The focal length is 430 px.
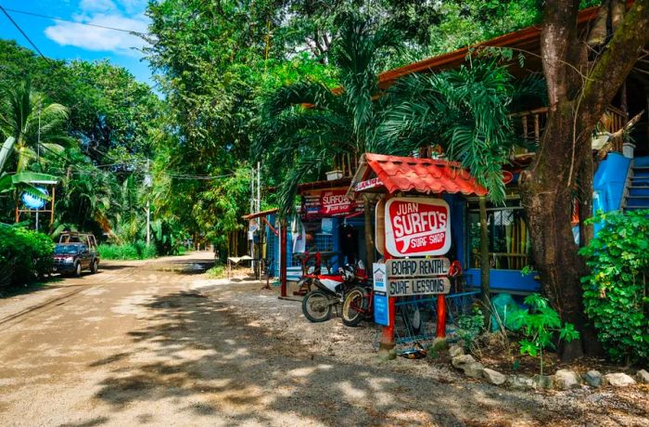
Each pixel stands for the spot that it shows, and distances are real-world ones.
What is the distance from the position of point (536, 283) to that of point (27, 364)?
29.6ft

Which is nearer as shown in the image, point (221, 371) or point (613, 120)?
point (221, 371)

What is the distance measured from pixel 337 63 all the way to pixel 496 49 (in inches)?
118

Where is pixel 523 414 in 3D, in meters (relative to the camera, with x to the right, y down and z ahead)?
(1.87, 1.89, 4.09)

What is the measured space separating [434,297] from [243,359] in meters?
3.23

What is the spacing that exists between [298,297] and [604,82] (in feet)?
30.3

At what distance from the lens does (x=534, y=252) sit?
19.0 ft

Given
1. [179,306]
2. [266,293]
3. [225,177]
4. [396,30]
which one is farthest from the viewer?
[225,177]

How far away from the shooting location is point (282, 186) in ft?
30.4

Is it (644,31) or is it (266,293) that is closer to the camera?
(644,31)

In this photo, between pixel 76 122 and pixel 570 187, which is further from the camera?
pixel 76 122

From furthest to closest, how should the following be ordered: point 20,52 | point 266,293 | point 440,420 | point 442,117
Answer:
point 20,52 → point 266,293 → point 442,117 → point 440,420

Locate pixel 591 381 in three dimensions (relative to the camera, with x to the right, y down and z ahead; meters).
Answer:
(2.91, 1.82, 4.72)

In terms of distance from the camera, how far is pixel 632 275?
4.74 metres

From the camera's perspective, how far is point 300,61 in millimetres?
21375

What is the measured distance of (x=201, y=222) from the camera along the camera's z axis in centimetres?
2108

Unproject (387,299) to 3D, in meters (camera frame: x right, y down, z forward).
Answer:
(0.87, 1.19, 6.04)

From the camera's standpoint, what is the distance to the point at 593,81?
17.4 ft

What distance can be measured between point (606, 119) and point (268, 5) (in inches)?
754

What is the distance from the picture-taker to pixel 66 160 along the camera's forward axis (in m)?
26.9

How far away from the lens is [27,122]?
892 inches

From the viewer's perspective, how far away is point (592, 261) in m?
5.14

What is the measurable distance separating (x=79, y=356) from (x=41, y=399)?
5.83 ft
